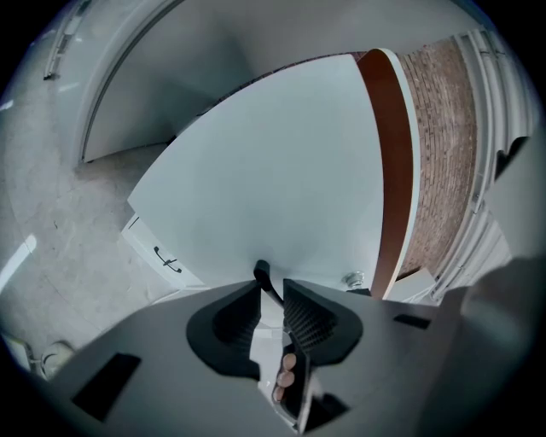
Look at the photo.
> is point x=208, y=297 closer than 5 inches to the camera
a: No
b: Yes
b
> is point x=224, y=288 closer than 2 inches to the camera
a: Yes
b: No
b
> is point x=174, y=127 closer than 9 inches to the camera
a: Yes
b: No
b
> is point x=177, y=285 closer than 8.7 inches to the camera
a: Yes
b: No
b
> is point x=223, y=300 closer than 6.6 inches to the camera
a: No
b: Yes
b
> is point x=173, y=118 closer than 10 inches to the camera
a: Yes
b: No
b
